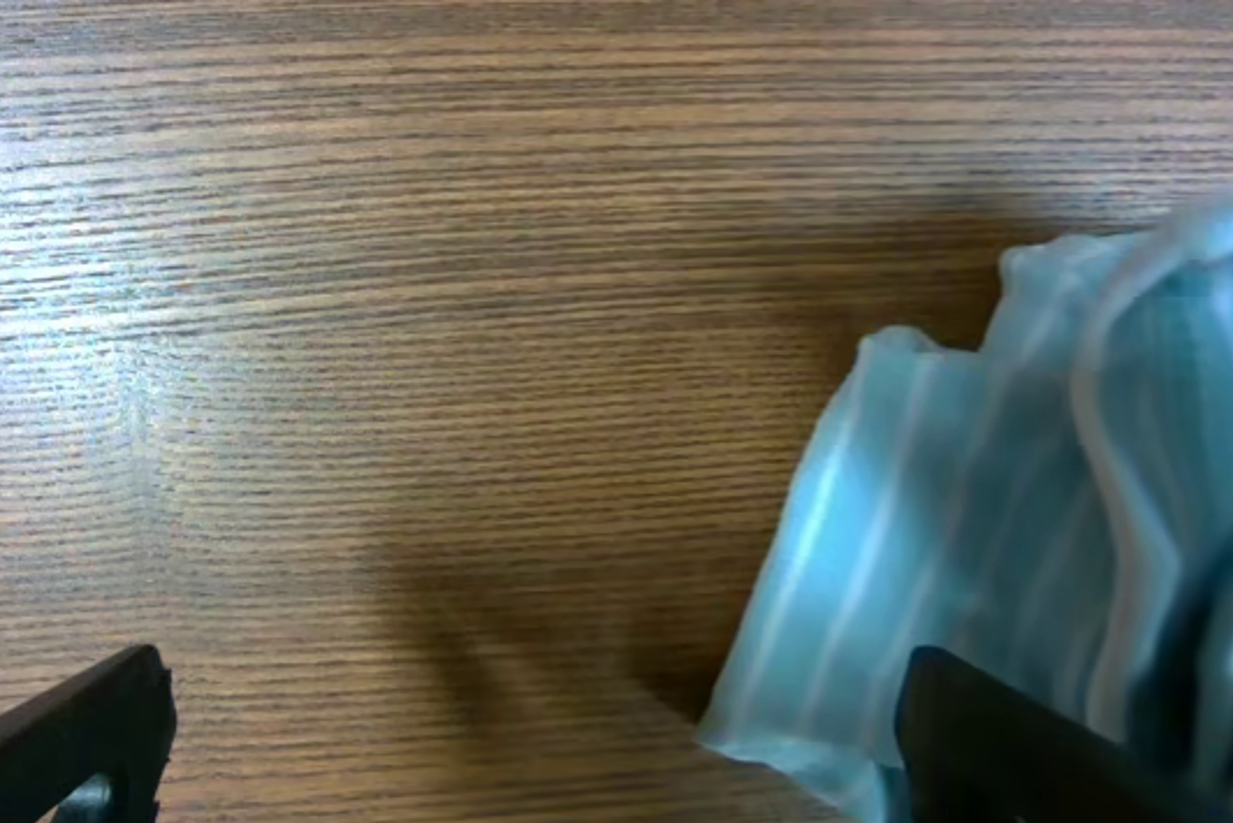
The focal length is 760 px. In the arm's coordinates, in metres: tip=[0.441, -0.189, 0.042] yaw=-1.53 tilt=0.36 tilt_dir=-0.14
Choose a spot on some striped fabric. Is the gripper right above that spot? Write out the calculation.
Striped fabric: at (1032, 518)
Spot straight below the gripper: (519, 567)
Gap right in the image ≈ 0.070 m
Gap up in the image ≈ 0.019 m
Image right, in the arm's axes = (cos(yaw), sin(yaw)) = (cos(-1.53), sin(-1.53)) = (0.041, -0.999)
Image up, in the arm's axes = (-sin(yaw), cos(yaw)) = (0.999, 0.041)
Move = gap right × image right + gap up × image up = 0.070 × (0.041, -0.999) + 0.019 × (0.999, 0.041) = (0.022, -0.069) m
Goal = tip + move = (0.441, -0.189) + (0.022, -0.069) = (0.463, -0.258) m
Distance to move = √(0.022² + (-0.069)²) = 0.072 m
Lined up (within 0.02 m)? 0.072 ≥ 0.02, so no
